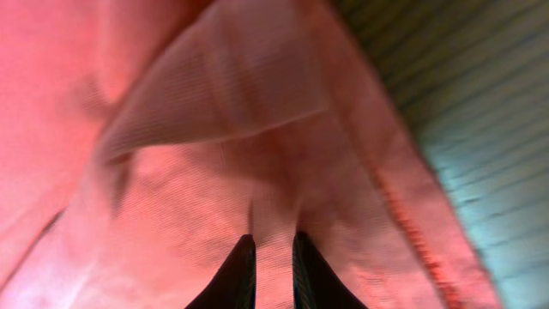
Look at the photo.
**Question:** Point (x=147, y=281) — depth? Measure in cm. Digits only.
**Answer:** 12.7

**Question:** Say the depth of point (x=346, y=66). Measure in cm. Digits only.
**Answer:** 6.9

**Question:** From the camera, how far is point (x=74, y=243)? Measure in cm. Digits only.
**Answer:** 12.8

